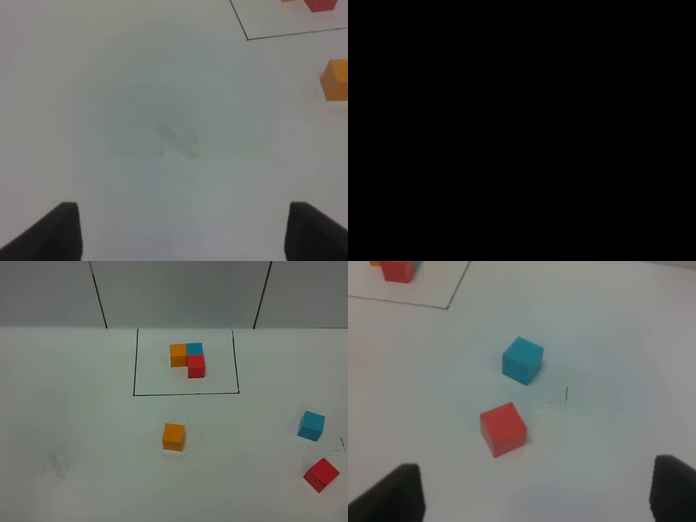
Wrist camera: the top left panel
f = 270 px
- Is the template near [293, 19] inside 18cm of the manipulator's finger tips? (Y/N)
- N
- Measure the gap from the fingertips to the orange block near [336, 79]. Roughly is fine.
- Approximately 12in
